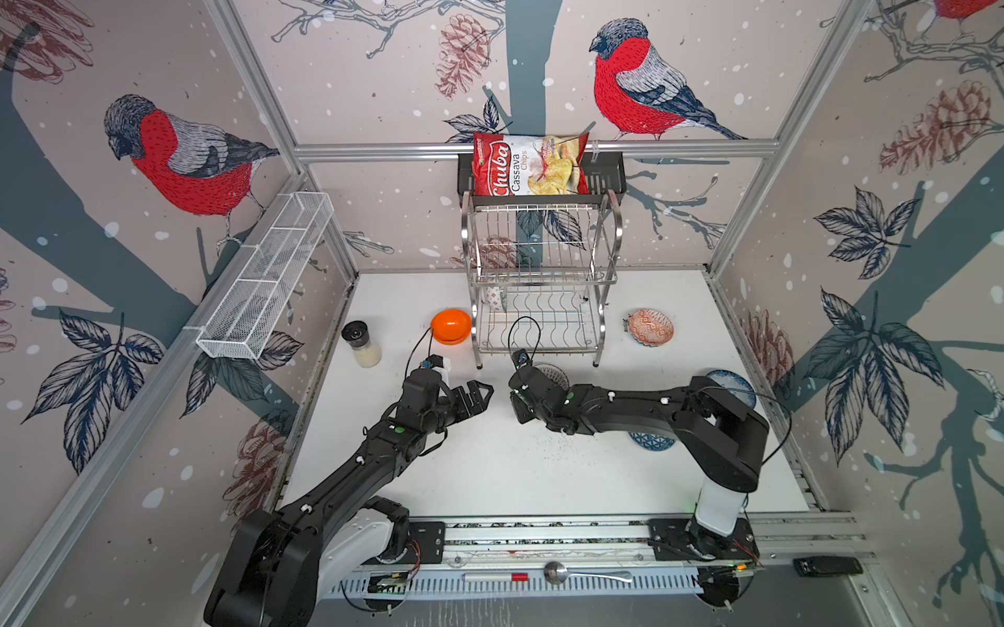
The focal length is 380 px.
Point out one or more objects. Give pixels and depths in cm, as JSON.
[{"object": "salt grinder with black cap", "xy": [356, 335], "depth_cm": 94.2}, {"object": "metal spoon", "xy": [555, 573], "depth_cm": 68.9}, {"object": "orange plastic bowl", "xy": [451, 326], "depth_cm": 105.7}, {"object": "red cassava chips bag", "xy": [504, 164], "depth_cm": 90.5}]
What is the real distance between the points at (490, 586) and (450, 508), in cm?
15.7
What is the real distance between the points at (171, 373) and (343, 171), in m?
0.645
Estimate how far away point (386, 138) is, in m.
0.963
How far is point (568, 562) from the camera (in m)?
0.724
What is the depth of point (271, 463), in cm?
87.1
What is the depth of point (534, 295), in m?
1.115
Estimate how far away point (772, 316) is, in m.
1.008
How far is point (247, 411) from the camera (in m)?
0.813
